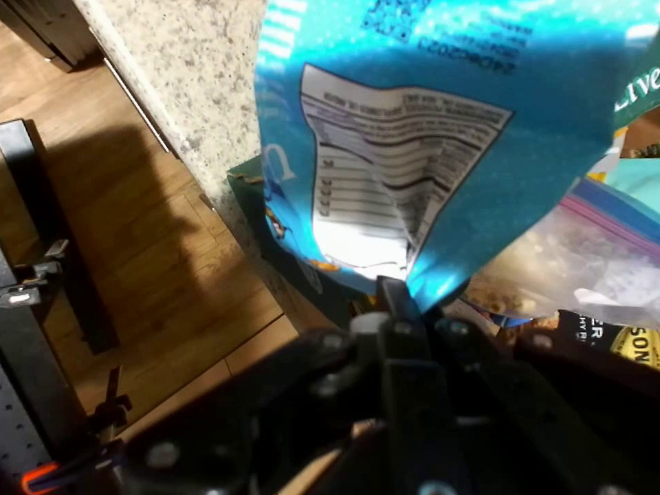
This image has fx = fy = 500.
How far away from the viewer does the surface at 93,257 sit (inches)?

51.4

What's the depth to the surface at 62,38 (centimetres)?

93.6

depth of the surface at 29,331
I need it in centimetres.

53.9

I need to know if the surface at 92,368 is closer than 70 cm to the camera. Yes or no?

No.

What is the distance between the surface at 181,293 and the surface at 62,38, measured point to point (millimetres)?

714

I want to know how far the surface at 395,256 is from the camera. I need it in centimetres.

15.8

